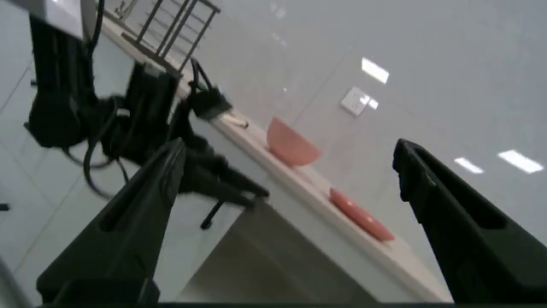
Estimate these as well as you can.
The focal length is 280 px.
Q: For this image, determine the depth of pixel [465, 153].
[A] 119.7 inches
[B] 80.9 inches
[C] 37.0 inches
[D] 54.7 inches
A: C
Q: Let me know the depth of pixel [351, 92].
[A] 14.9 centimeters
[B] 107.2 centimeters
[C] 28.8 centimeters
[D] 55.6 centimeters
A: B
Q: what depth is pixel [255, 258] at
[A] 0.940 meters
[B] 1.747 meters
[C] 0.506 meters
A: A
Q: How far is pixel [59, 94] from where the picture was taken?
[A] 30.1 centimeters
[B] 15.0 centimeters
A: A
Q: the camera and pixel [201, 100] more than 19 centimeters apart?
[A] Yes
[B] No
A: A
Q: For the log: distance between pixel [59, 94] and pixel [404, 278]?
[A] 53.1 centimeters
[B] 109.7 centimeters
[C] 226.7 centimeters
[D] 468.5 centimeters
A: A
